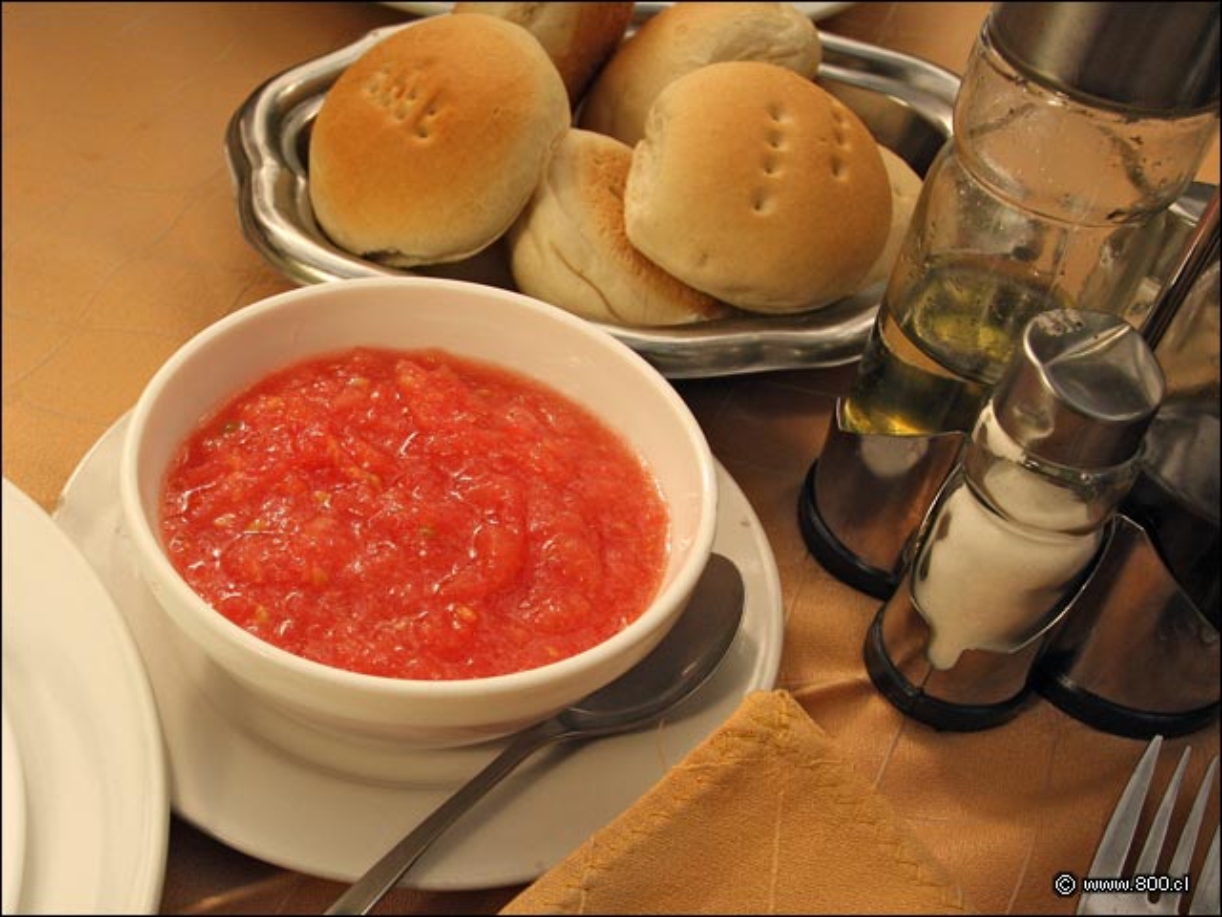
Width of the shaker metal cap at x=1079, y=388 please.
Approx. 37 millimeters
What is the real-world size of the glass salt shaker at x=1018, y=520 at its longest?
Approx. 103 millimeters
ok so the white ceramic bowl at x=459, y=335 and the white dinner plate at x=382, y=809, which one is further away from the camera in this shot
The white ceramic bowl
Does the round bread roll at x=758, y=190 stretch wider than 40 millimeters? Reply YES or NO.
YES
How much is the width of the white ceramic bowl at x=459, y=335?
Approx. 112 millimeters
